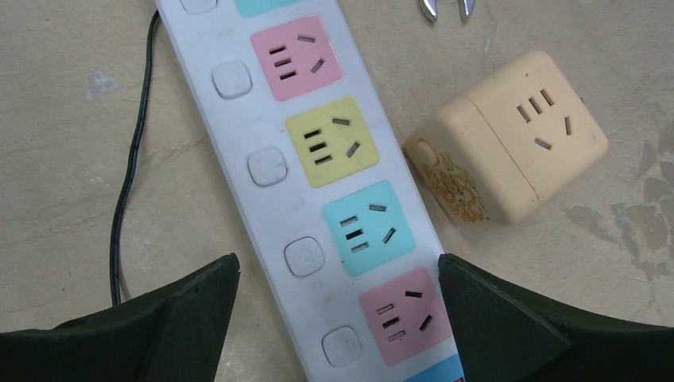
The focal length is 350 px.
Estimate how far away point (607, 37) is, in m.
0.208
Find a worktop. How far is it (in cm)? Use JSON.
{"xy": [63, 160], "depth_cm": 17.2}
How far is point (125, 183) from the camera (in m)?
0.173
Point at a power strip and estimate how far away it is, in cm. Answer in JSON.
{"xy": [318, 183], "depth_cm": 15.2}
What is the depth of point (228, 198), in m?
0.178
